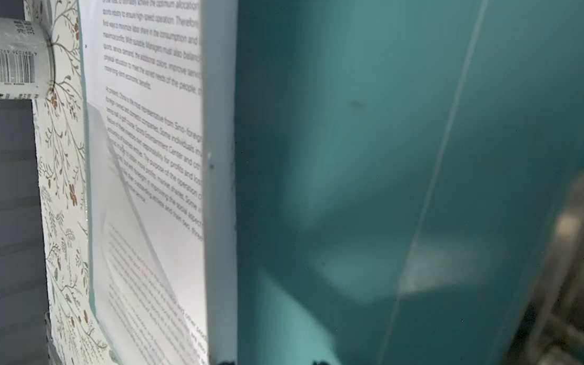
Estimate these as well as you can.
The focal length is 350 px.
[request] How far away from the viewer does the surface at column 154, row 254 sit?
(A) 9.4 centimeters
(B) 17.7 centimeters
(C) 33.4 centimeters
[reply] (B)
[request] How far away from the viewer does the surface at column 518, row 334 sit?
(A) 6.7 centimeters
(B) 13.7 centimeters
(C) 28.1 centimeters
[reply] (A)
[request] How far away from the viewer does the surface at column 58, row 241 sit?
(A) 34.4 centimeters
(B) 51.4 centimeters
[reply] (A)
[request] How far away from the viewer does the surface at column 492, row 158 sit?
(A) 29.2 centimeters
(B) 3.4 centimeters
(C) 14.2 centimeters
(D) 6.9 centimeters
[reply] (D)
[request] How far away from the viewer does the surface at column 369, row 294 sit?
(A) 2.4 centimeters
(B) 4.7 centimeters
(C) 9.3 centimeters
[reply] (C)
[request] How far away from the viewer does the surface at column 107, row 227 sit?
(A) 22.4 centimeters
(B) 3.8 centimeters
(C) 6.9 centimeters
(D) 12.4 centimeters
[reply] (A)
